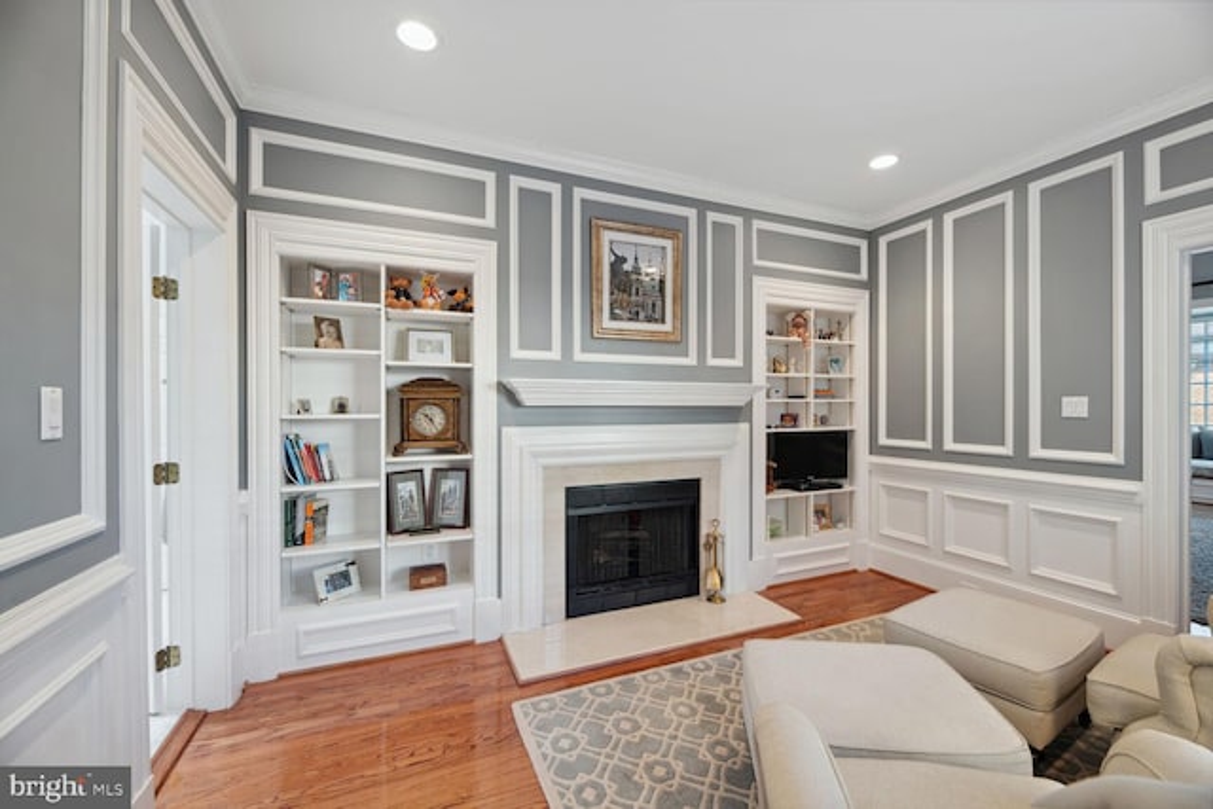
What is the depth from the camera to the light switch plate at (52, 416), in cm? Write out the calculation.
Edge pixels: (51, 386), (51, 441)
Physical size across the view ≈ 12.1 cm
Size in pixels = 441 - 386 = 55 px
Focal length ≈ 490 px
Depth = focal length · physical size / size in pixels = 490 · 12.1 / 55 = 107.8 cm
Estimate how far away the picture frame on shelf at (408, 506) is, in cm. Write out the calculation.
Edge pixels: (405, 470), (407, 532)
Physical size across the view ≈ 33.9 cm
Size in pixels = √((407 - 405)² + (532 - 470)²) = 62 px
Depth = focal length · physical size / size in pixels = 490 · 33.9 / 62 = 267.9 cm
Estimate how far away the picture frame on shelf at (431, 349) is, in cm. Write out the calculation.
Edge pixels: (405, 348), (452, 348)
Physical size across the view ≈ 26.2 cm
Size in pixels = 452 - 405 = 47 px
Depth = focal length · physical size / size in pixels = 490 · 26.2 / 47 = 273.1 cm
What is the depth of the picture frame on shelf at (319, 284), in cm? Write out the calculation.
Edge pixels: (320, 266), (320, 299)
Physical size across the view ≈ 17.2 cm
Size in pixels = 299 - 266 = 33 px
Depth = focal length · physical size / size in pixels = 490 · 17.2 / 33 = 255.4 cm
